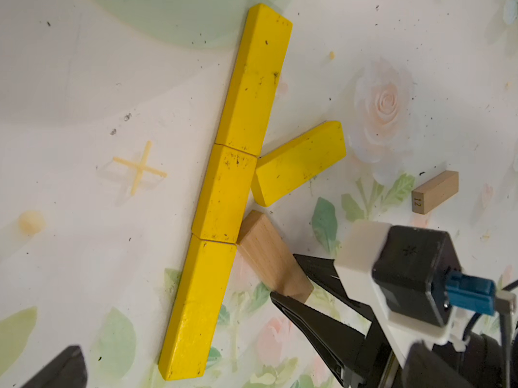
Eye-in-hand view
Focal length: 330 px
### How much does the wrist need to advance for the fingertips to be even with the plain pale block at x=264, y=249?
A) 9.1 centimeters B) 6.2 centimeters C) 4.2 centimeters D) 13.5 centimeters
D

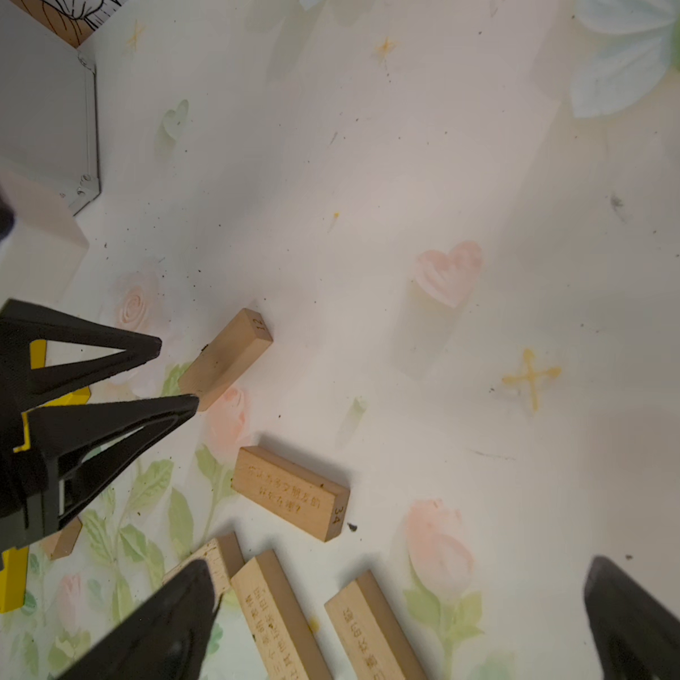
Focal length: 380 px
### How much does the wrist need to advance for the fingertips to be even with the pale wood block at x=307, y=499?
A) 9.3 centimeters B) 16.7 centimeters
A

